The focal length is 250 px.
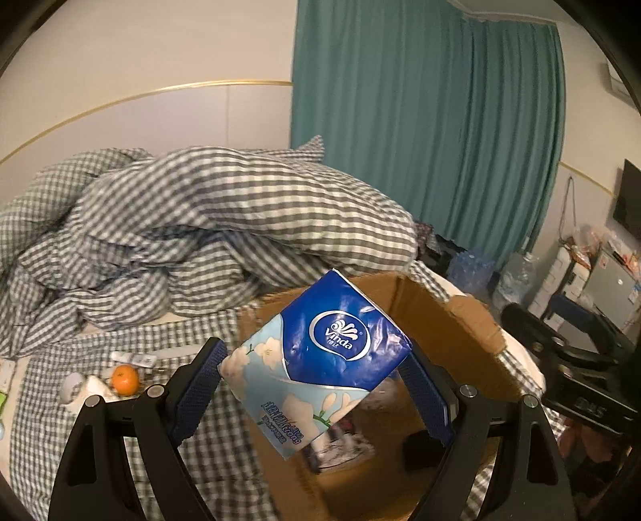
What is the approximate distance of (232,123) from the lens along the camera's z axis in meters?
1.023

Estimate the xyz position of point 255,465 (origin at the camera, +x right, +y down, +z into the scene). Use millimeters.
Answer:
(-74, 253, 252)

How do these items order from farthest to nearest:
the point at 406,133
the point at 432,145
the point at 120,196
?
the point at 432,145, the point at 406,133, the point at 120,196

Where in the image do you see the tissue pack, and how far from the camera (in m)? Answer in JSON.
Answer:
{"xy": [321, 361], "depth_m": 0.093}

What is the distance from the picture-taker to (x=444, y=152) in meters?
1.692

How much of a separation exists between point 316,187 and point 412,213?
1.912 metres

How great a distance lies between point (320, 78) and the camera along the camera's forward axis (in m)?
1.069

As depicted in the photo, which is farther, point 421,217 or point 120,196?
point 421,217

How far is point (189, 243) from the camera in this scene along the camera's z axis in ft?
1.374

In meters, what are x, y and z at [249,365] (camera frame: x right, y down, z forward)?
(-0.026, 0.038, 0.097)

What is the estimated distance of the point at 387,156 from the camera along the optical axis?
5.168ft

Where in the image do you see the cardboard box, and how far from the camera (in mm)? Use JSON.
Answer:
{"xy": [453, 321], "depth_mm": 284}

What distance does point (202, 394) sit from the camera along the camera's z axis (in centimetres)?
8.4

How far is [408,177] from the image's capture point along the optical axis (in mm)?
1767

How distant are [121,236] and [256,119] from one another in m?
1.012

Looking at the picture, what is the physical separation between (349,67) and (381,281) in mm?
1435

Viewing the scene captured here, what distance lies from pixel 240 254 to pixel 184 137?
0.963 m

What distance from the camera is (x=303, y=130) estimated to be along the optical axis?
1.232 metres

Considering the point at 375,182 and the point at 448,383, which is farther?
the point at 375,182
